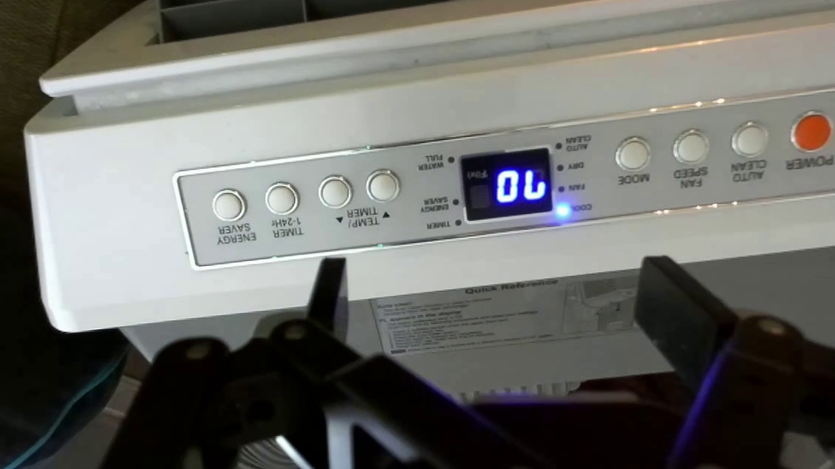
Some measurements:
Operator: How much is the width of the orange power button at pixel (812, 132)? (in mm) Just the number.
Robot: 17
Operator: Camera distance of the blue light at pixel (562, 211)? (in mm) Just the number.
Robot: 254
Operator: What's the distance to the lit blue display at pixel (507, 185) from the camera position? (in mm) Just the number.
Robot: 252
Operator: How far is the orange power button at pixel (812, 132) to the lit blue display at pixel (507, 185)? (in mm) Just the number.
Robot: 135
